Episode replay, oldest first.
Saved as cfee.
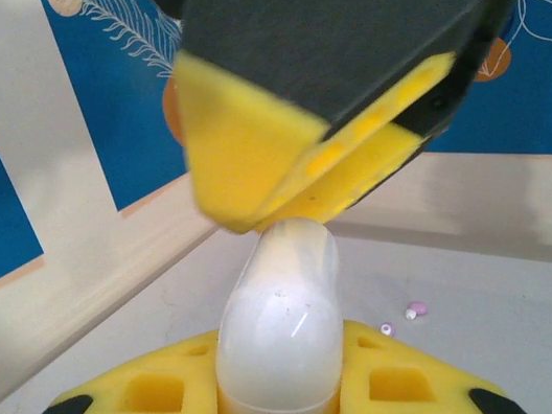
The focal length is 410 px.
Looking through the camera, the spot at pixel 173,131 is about 0.72 m away.
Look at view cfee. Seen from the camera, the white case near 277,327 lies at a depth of 0.06 m.
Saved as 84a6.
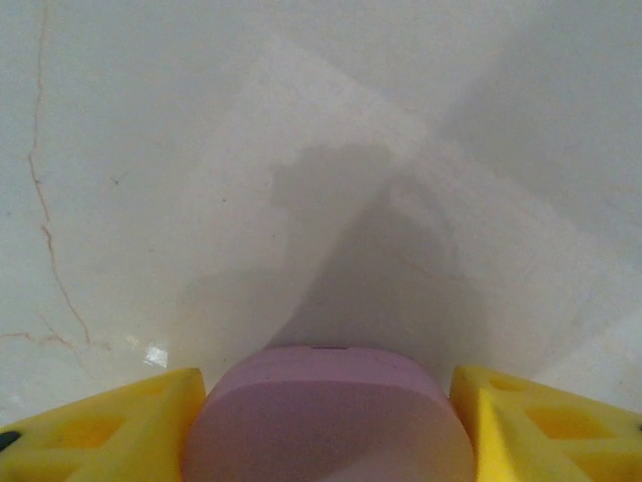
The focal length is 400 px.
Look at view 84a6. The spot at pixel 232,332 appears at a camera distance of 0.10 m.
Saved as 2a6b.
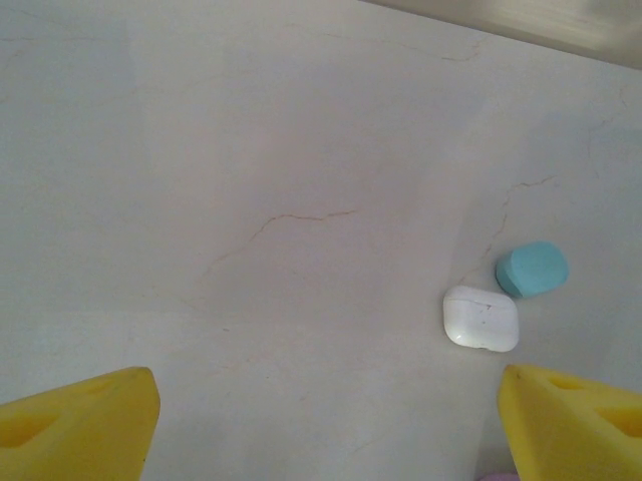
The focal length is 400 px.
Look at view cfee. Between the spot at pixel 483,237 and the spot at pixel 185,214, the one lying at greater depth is the spot at pixel 185,214.
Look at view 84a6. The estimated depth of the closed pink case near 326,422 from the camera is 0.08 m.
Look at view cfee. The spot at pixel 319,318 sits 0.06 m from the camera.
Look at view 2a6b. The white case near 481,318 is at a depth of 0.28 m.
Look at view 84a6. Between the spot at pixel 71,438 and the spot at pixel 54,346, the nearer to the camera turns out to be the spot at pixel 71,438.
